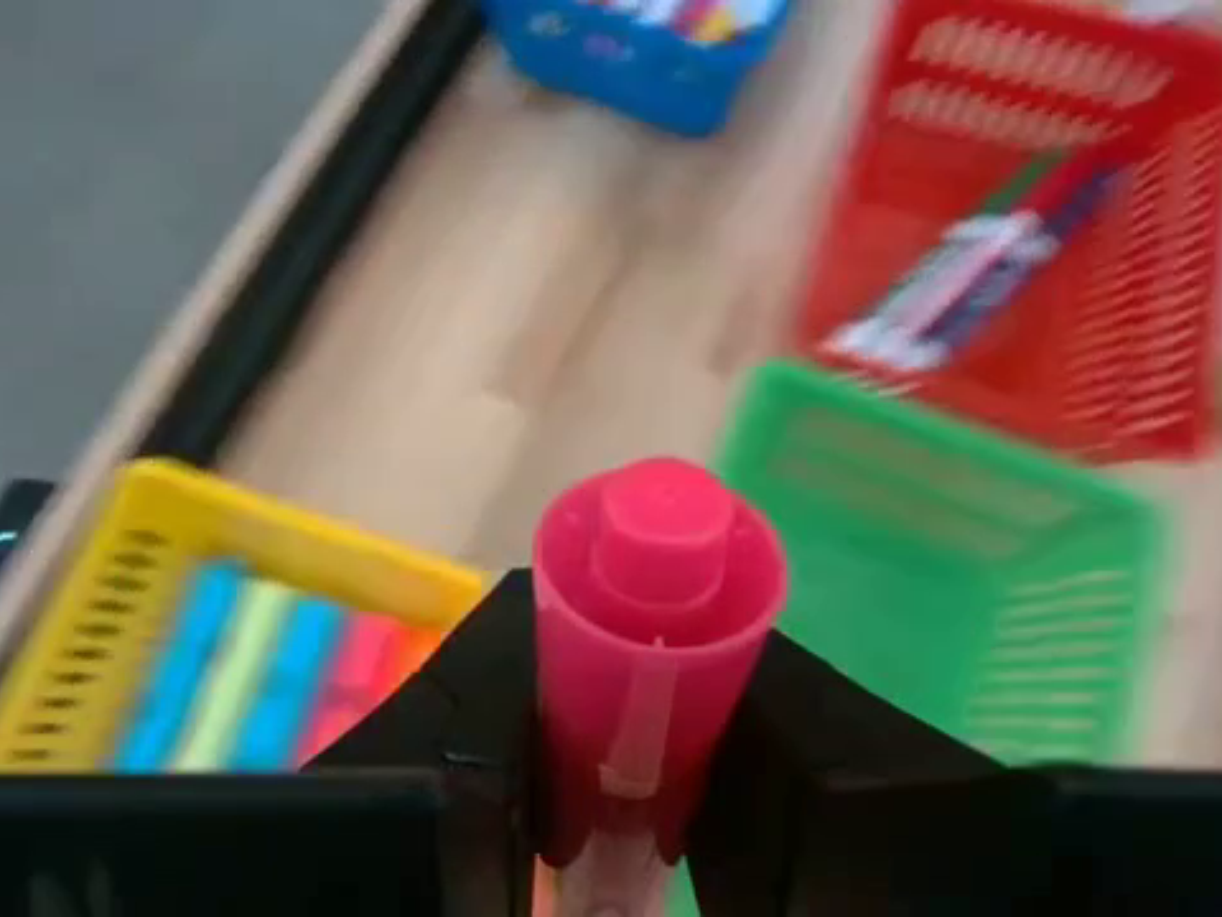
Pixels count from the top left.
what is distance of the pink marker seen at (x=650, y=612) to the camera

6cm

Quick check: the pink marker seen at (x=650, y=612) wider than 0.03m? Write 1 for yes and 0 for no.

0

